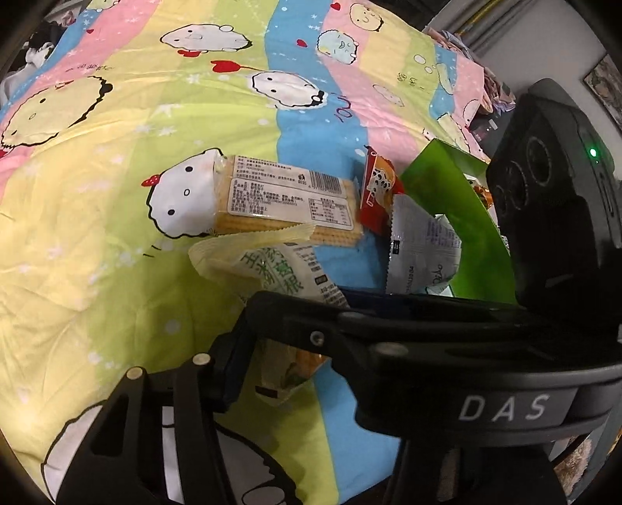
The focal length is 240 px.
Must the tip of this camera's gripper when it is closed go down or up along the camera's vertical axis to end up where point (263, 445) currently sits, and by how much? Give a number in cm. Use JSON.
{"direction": "down", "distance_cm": 5.9}

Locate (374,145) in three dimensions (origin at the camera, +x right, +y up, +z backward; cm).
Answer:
(7.6, 13.1, -25.9)

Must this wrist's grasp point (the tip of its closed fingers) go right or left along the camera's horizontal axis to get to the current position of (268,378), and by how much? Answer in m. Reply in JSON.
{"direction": "left", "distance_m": 0.019}

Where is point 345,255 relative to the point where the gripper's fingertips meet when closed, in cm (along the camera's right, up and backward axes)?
(2.4, 3.4, -3.5)

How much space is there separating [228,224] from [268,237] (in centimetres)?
3.8

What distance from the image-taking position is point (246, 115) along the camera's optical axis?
19.0 cm

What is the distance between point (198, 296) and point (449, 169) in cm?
22.1

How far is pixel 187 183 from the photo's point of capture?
0.446ft

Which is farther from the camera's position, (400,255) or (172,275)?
(400,255)

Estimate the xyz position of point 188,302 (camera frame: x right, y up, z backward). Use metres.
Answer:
(-0.063, -0.025, -0.109)

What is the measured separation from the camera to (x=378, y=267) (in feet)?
0.569

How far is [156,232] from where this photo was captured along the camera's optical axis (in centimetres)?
11.6

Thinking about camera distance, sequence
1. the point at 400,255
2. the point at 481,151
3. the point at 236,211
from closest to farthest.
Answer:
the point at 236,211 → the point at 400,255 → the point at 481,151

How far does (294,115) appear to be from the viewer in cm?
22.0

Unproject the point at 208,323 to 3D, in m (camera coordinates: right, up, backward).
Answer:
(-0.052, -0.035, -0.109)

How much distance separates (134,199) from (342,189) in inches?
5.74

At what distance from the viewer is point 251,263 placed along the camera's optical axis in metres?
0.096

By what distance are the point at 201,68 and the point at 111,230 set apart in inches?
8.99

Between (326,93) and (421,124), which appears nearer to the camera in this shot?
(326,93)

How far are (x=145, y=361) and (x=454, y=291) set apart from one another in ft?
0.812

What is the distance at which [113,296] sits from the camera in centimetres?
9.0

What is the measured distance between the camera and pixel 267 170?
0.492 feet

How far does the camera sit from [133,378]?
60 mm

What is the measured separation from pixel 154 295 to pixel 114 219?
57 mm

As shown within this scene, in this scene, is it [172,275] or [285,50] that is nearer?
[172,275]

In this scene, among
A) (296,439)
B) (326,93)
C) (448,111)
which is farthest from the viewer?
(448,111)

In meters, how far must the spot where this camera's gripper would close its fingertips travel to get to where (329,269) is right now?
0.037
